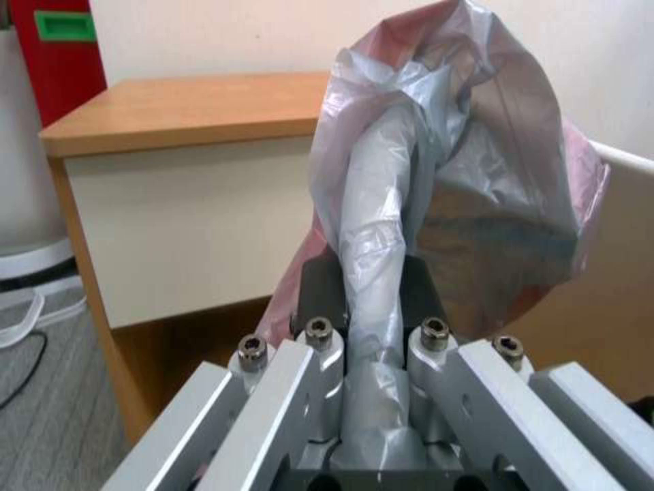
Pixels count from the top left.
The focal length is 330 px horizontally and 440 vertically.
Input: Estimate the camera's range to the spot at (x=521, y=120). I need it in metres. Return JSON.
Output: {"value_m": 0.12}
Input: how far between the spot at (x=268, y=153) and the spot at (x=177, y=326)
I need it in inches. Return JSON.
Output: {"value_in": 18}
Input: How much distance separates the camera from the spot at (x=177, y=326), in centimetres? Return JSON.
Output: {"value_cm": 69}
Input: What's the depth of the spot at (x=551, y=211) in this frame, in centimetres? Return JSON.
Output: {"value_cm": 13}
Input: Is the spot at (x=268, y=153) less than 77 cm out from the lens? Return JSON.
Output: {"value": true}
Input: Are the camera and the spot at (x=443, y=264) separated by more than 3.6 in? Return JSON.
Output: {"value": true}
